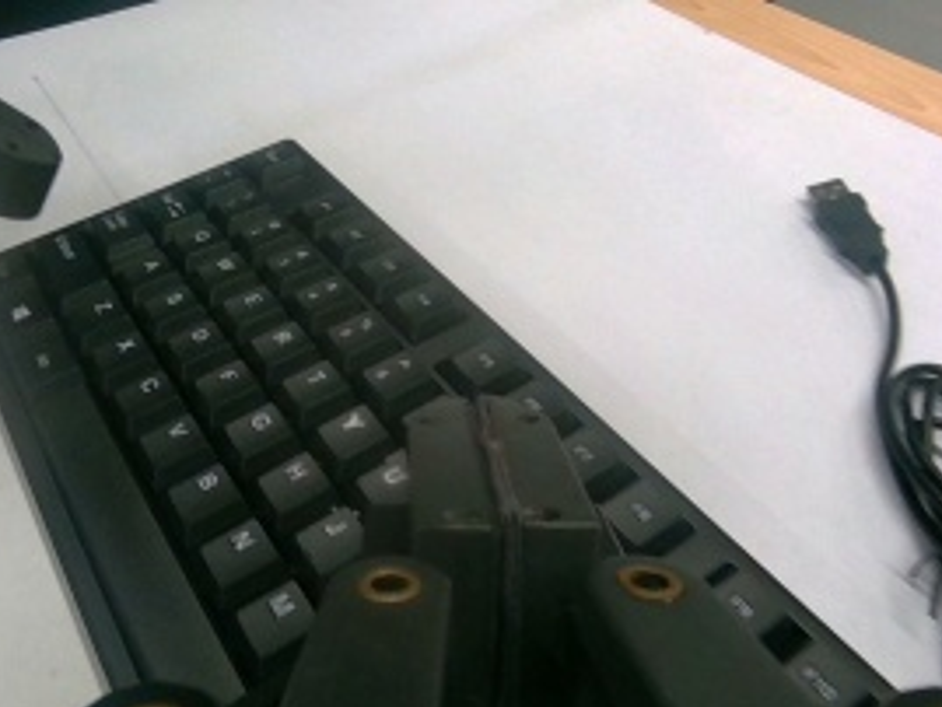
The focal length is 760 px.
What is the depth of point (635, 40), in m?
0.367
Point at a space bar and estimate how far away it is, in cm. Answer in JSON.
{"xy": [173, 638], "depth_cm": 15.8}
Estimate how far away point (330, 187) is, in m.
0.260
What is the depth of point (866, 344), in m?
0.233
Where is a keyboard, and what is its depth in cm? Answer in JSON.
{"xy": [222, 334], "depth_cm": 21.2}
